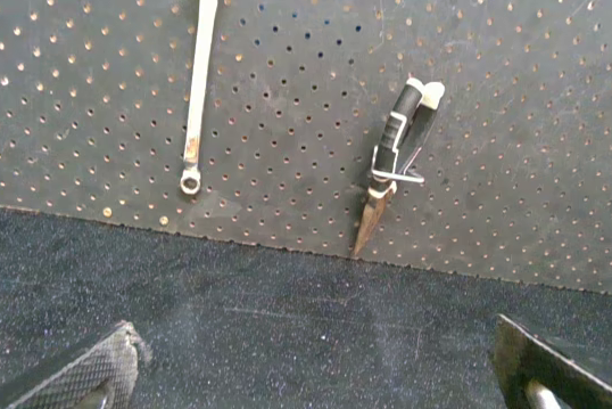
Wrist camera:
**Question:** Please identify which of the pegboard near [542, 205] and the wrench near [190, 185] is closest to the gripper fingertips. Reply in plain English.
**Answer:** The wrench sits closer.

